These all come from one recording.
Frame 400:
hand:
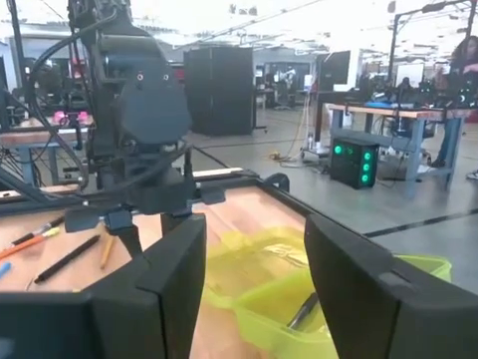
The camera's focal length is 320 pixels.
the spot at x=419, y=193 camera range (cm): 321
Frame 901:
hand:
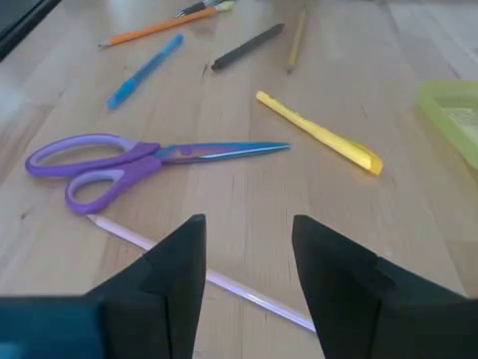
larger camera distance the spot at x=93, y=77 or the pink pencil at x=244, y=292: spot at x=93, y=77
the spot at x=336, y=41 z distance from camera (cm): 41
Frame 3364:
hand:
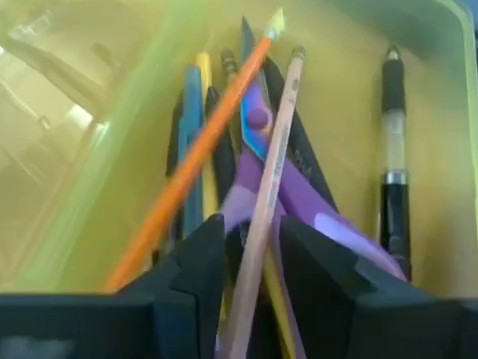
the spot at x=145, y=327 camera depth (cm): 3
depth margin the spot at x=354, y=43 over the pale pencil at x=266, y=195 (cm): 9
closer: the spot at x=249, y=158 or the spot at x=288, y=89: spot at x=249, y=158
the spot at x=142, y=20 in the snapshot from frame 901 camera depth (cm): 42
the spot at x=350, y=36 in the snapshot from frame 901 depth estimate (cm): 42
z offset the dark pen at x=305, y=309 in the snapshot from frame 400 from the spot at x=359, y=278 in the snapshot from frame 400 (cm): 29
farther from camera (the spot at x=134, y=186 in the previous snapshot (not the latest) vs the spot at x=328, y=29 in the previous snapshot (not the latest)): spot at x=328, y=29 in the previous snapshot (not the latest)
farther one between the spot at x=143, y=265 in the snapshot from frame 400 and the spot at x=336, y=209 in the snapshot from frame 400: spot at x=336, y=209 in the snapshot from frame 400
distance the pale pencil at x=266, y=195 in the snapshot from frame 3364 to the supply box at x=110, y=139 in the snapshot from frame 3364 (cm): 9
